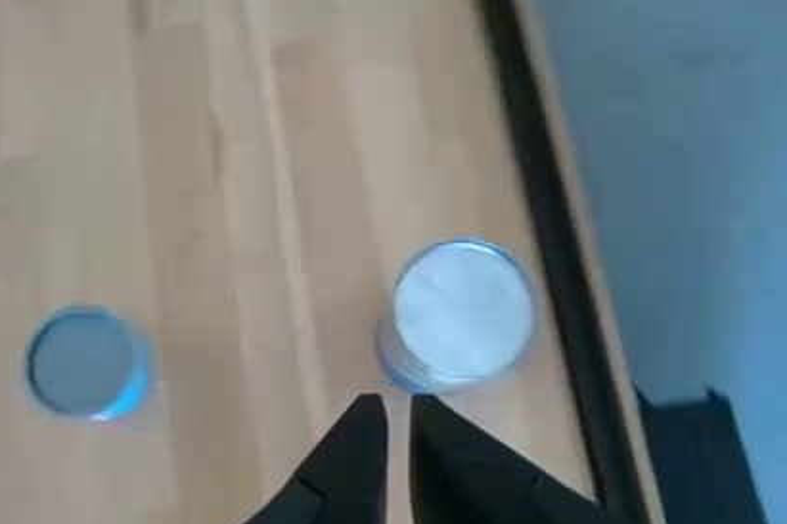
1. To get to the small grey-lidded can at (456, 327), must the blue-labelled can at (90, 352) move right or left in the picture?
Right
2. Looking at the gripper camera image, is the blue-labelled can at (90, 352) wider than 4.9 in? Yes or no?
No
